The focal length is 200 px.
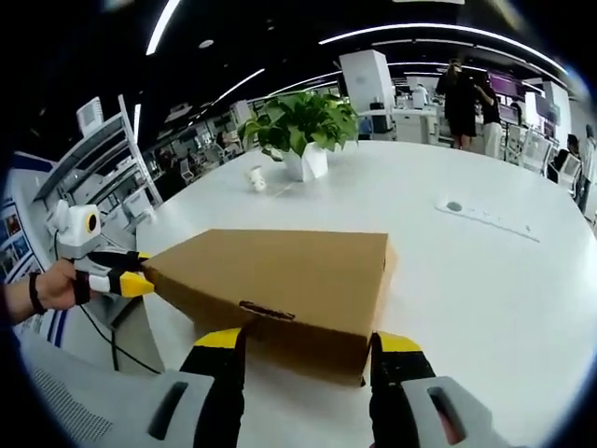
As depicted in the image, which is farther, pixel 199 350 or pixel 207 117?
pixel 207 117

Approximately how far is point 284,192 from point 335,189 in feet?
0.544

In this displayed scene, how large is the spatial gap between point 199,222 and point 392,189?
2.058ft

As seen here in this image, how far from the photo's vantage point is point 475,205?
0.337 m

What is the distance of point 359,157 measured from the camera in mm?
741

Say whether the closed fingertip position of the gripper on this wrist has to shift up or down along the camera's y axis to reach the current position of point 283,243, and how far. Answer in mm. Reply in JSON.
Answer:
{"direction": "up", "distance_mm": 52}

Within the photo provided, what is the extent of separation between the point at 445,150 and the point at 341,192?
0.607m

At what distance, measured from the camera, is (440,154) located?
0.626m

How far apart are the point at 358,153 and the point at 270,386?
85.6 centimetres

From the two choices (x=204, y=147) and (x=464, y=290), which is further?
(x=204, y=147)

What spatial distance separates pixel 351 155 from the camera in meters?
0.785

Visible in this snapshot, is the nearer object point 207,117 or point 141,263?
point 141,263

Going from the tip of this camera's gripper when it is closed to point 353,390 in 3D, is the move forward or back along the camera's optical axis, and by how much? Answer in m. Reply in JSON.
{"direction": "forward", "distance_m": 0.038}

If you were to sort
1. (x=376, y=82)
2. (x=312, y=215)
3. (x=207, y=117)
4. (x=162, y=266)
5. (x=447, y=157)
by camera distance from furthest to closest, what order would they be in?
1. (x=207, y=117)
2. (x=376, y=82)
3. (x=447, y=157)
4. (x=312, y=215)
5. (x=162, y=266)

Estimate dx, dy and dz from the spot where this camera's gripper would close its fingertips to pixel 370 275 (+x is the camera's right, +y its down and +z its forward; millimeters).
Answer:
(33, -31, 2)

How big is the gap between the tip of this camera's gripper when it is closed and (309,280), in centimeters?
3.0

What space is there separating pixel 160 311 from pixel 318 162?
2.028 ft

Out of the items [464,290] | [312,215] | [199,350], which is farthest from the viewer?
[312,215]

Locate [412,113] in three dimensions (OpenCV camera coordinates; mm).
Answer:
(1566, -1877, 2160)

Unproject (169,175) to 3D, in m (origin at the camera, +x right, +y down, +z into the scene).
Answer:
(-1.809, -0.861, 2.034)

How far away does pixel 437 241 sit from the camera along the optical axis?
0.972 feet

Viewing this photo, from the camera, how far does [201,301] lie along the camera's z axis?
0.461ft

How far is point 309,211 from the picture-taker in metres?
0.479

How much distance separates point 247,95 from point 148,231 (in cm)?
613.5

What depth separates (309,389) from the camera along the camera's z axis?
0.177 meters

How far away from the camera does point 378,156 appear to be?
70.9 cm

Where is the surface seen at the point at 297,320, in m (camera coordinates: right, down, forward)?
(-0.005, 0.043, 0.099)
